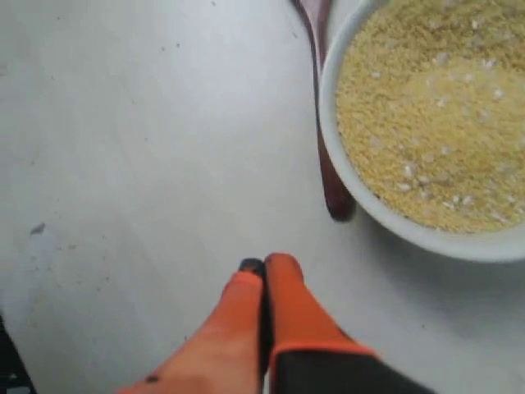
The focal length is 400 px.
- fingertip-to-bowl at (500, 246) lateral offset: 9.3 centimetres right
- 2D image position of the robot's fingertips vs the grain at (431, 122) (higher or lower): Lower
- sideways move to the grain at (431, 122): 7.2 centimetres right
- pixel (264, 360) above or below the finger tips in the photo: Below
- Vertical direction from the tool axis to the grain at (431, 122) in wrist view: Up
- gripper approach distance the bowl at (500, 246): 3.9 centimetres
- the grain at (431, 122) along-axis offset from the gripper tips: 7.1 centimetres
